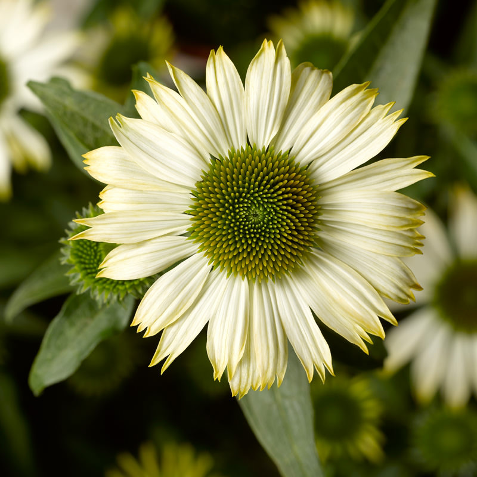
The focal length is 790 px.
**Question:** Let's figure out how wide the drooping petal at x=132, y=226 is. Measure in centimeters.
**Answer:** 0.7cm.

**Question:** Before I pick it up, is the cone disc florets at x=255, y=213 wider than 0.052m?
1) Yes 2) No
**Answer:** 2

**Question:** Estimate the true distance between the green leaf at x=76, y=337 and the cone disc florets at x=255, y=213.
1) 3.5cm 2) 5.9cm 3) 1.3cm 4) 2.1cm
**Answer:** 2

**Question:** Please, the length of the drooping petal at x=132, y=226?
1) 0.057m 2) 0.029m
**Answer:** 2

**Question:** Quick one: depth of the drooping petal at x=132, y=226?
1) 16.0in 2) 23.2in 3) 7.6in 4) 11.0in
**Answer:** 3

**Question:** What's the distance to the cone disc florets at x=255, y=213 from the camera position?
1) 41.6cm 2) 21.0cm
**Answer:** 2

